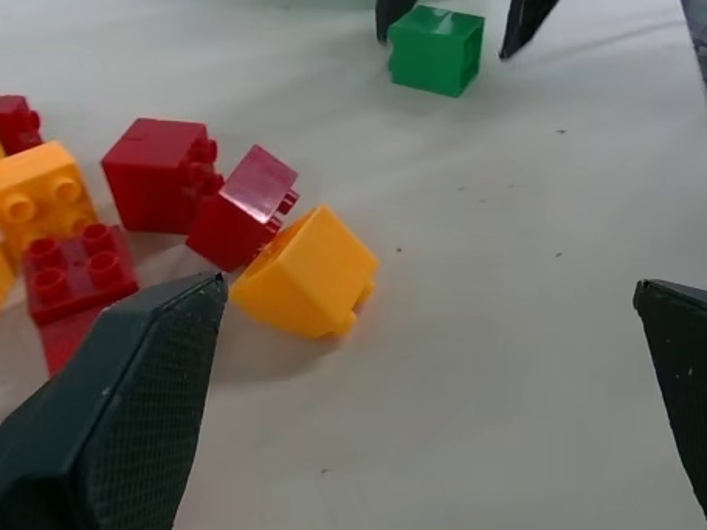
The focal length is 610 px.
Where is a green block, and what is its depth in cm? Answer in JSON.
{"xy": [437, 48], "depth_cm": 29.5}
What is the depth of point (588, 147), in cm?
27.1
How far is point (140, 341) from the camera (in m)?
0.070
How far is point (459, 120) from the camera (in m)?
0.289
